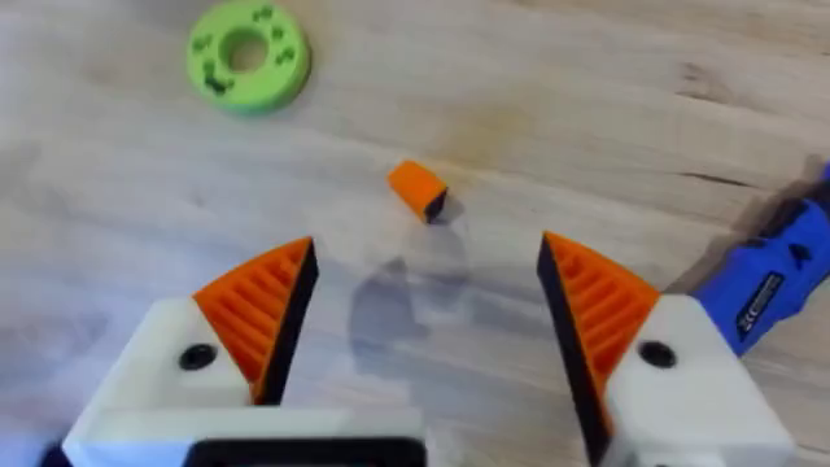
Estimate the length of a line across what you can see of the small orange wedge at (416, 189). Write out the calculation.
Real span ≈ 2.3 cm
Edge pixels: (406, 201), (433, 173)
Span in pixels = √((433 - 406)² + (201 - 173)²) = 39 px
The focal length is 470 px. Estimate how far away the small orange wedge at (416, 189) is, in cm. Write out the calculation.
Depth = focal length × real span / span in pixels = 470 × 2.3 / 39 = 27.7 cm
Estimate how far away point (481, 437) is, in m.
0.342
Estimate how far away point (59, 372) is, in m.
0.350
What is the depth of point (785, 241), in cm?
31.3
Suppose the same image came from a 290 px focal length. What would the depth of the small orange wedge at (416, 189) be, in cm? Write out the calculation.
Depth = focal length × real span / span in pixels = 290 × 2.3 / 39 = 17.1 cm
